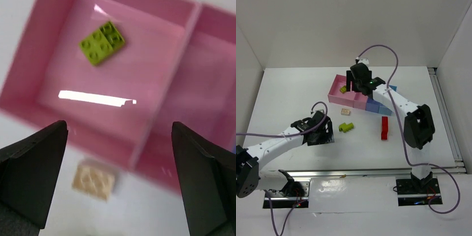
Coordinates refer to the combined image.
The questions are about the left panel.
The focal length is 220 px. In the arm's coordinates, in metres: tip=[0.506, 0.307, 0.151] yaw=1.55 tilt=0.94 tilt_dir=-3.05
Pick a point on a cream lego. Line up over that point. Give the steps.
Cream lego: pixel (94, 179)
Where the gripper would land: (138, 119)
Gap right in the image ~ -0.050 m
Gap up in the image ~ -0.070 m
Image right, in the arm's axes = (cos(yaw), sin(yaw)) = (cos(1.55), sin(1.55)) = (0.021, 1.000)
Image up, in the arm's axes = (-sin(yaw), cos(yaw)) = (-1.000, 0.021)
Move = gap right * image right + gap up * image up = -0.050 * (0.021, 1.000) + (-0.070) * (-1.000, 0.021) = (0.069, -0.051) m
Goal = tip + move = (0.506, 0.307) + (0.069, -0.051) = (0.575, 0.256) m
Length of the move = sqrt(0.069**2 + (-0.051)**2) = 0.086 m
Lined up to begin with (within 0.02 m)? 0.086 >= 0.02, so no
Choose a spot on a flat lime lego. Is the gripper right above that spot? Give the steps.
Flat lime lego: pixel (103, 42)
Where the gripper would land: (138, 119)
Gap right in the image ~ -0.037 m
Gap up in the image ~ 0.087 m
Image right, in the arm's axes = (cos(yaw), sin(yaw)) = (cos(1.55), sin(1.55)) = (0.021, 1.000)
Image up, in the arm's axes = (-sin(yaw), cos(yaw)) = (-1.000, 0.021)
Move = gap right * image right + gap up * image up = -0.037 * (0.021, 1.000) + 0.087 * (-1.000, 0.021) = (-0.088, -0.035) m
Goal = tip + move = (0.506, 0.307) + (-0.088, -0.035) = (0.418, 0.272) m
Length of the move = sqrt((-0.088)**2 + (-0.035)**2) = 0.095 m
Lined up (within 0.02 m)? 0.095 >= 0.02, so no
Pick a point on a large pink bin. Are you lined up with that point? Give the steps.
Large pink bin: pixel (25, 71)
Where the gripper would land: (138, 119)
Gap right in the image ~ -0.119 m
Gap up in the image ~ 0.053 m
Image right, in the arm's axes = (cos(yaw), sin(yaw)) = (cos(1.55), sin(1.55)) = (0.021, 1.000)
Image up, in the arm's axes = (-sin(yaw), cos(yaw)) = (-1.000, 0.021)
Move = gap right * image right + gap up * image up = -0.119 * (0.021, 1.000) + 0.053 * (-1.000, 0.021) = (-0.055, -0.118) m
Goal = tip + move = (0.506, 0.307) + (-0.055, -0.118) = (0.451, 0.189) m
Length of the move = sqrt((-0.055)**2 + (-0.118)**2) = 0.130 m
Lined up (within 0.02 m)? 0.130 >= 0.02, so no
